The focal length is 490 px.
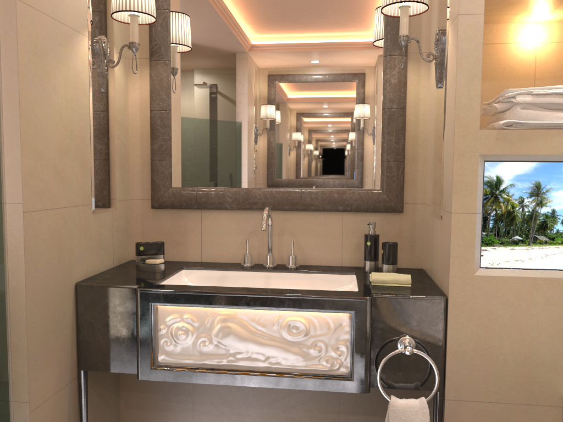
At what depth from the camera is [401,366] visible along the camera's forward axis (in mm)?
1669

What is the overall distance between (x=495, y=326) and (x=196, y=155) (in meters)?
1.38

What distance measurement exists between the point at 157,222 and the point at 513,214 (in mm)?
1489

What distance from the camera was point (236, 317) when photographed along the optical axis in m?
1.71

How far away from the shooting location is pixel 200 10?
2138 mm

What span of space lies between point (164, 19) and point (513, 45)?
4.77 ft

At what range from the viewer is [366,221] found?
2.14 m

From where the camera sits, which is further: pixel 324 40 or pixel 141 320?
pixel 324 40

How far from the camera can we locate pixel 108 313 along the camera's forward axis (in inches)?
70.3

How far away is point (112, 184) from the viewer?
2.07 m

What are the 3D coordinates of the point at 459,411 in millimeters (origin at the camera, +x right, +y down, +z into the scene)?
(606, 683, 1662)

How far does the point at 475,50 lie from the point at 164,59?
50.9 inches

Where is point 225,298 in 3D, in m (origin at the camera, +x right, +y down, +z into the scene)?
(-0.19, 0.30, 1.68)

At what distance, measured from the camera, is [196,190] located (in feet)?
7.18

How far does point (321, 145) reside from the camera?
6.95 feet

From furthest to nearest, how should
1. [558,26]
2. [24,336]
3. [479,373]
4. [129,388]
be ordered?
[129,388] → [558,26] → [479,373] → [24,336]

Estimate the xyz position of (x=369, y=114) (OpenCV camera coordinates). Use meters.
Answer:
(0.37, -0.41, 2.08)

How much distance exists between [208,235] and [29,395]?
3.12ft

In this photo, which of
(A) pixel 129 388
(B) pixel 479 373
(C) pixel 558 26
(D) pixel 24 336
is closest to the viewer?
(D) pixel 24 336

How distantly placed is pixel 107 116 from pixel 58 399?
1.10m

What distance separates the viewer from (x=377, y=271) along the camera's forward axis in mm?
2023

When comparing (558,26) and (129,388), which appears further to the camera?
(129,388)
